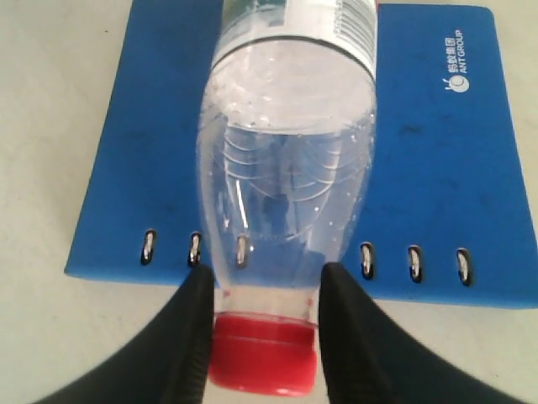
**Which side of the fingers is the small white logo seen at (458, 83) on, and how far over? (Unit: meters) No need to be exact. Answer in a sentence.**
The horizontal offset in the image from the tool tip to the small white logo seen at (458, 83) is 0.09 m to the right.

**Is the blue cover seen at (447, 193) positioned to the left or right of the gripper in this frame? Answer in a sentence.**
With the gripper as reference, the blue cover seen at (447, 193) sits to the right.

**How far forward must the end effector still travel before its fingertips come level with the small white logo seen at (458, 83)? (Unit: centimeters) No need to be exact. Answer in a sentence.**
To be level with the small white logo seen at (458, 83), the gripper must still advance 10 cm.

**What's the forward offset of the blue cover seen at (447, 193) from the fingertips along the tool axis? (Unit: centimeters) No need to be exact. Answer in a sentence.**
In the gripper's forward direction, the gap from the tips to the blue cover seen at (447, 193) measures 6 cm.

